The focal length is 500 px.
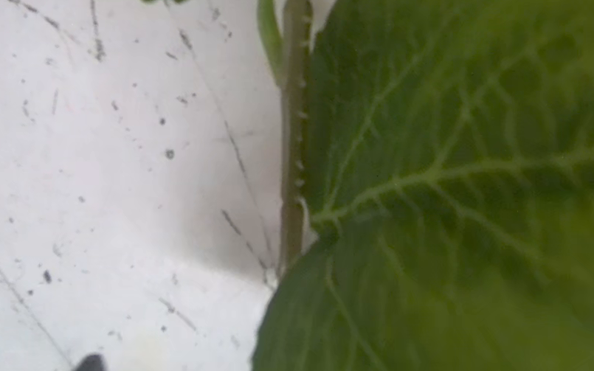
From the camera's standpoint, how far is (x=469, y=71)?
0.204 ft

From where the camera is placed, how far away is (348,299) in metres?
0.067

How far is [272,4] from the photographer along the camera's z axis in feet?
0.288

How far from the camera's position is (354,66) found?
81 millimetres

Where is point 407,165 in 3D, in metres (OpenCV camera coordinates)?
(0.014, -0.003, 0.067)

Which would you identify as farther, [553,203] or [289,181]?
[289,181]

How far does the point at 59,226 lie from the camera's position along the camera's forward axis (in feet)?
0.419

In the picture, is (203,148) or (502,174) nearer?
(502,174)

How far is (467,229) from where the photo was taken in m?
0.058

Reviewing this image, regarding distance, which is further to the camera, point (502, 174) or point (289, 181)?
point (289, 181)

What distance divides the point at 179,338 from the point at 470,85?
95 millimetres

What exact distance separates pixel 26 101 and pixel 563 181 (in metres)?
0.116

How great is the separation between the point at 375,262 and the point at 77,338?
0.106 meters

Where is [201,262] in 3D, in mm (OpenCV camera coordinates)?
(-23, 16, 117)

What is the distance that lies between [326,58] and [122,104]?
1.98 inches

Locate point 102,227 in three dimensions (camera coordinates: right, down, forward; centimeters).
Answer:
(-4.9, 0.9, 12.3)

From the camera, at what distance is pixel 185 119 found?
0.105 m

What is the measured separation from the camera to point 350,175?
0.259 ft

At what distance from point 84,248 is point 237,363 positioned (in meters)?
0.047

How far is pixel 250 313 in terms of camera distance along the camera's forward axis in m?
0.117

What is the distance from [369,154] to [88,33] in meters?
0.070
